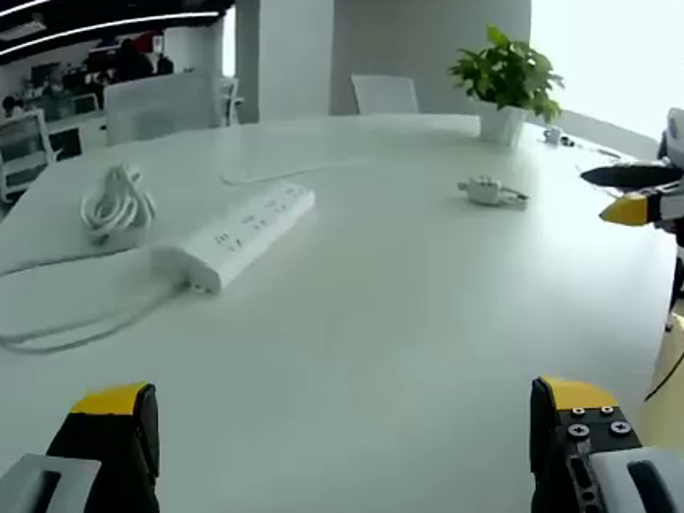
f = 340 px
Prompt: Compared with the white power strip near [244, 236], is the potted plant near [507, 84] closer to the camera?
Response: no

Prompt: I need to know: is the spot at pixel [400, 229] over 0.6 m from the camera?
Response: no

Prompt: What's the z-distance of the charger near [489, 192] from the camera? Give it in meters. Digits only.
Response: 0.466

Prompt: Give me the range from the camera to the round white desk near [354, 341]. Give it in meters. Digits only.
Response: 0.242

